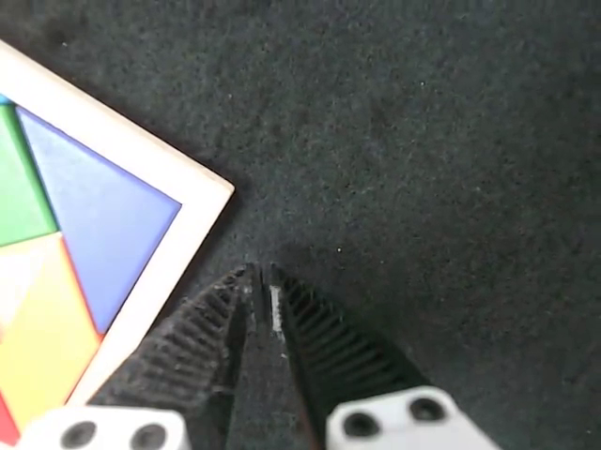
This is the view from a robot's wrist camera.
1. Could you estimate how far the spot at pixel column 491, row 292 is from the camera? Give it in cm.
13.7 cm
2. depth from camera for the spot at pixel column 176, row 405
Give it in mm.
79 mm
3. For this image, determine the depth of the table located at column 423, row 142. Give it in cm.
12.4 cm
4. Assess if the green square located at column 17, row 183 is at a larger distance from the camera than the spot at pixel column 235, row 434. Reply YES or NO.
NO
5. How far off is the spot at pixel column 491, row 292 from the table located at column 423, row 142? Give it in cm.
5.4 cm
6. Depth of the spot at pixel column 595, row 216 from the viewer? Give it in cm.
13.2 cm
